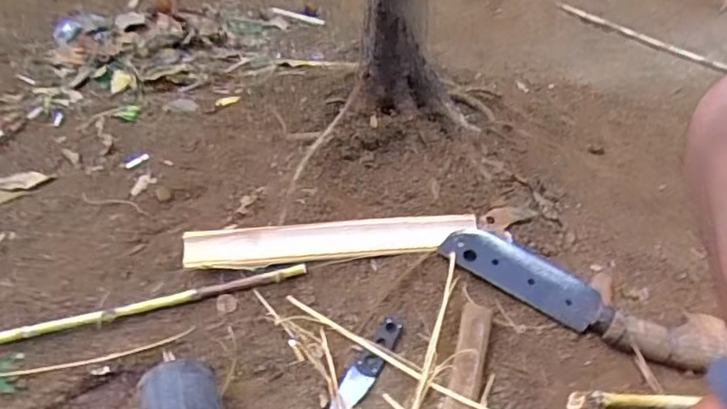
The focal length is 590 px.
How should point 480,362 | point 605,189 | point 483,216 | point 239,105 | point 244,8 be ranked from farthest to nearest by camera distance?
point 244,8 > point 239,105 > point 605,189 > point 483,216 > point 480,362

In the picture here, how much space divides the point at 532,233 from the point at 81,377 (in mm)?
617

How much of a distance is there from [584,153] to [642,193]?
135mm

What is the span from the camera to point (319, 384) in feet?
2.177

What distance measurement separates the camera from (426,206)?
2.835ft

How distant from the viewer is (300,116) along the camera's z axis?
103.5cm

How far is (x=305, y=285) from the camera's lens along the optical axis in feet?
2.506

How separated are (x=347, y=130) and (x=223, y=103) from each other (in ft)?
1.032

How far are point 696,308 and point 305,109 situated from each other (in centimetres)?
69.0

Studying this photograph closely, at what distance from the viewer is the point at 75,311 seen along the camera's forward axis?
0.762m

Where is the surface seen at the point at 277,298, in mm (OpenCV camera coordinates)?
(-110, 120, 752)

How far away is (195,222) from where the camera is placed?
0.872 metres

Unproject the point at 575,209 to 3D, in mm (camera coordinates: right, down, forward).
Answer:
(333, 8, 913)

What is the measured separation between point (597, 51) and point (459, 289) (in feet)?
3.619

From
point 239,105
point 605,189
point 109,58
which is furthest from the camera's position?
point 109,58

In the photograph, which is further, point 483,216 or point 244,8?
point 244,8

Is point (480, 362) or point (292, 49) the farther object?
point (292, 49)

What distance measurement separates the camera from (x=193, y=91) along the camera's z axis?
1.182 meters

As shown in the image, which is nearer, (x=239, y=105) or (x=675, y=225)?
(x=675, y=225)

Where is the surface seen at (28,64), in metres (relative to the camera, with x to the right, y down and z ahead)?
(-0.772, -0.322, 1.380)

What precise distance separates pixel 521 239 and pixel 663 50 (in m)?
1.114

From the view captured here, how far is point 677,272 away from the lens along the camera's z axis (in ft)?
2.747

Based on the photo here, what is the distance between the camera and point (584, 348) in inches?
28.46
